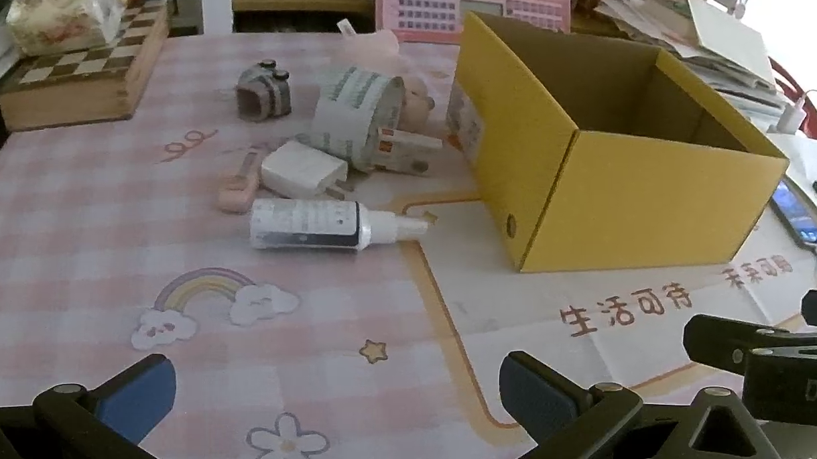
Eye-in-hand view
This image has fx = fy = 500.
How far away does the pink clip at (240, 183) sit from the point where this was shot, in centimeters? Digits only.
35.3
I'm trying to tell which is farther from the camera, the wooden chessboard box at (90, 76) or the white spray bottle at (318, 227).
wooden chessboard box
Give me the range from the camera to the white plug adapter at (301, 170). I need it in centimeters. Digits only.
35.8
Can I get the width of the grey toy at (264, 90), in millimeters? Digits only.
50
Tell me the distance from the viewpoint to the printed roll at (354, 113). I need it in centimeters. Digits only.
35.0
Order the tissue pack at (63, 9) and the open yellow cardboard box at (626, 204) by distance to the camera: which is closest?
open yellow cardboard box
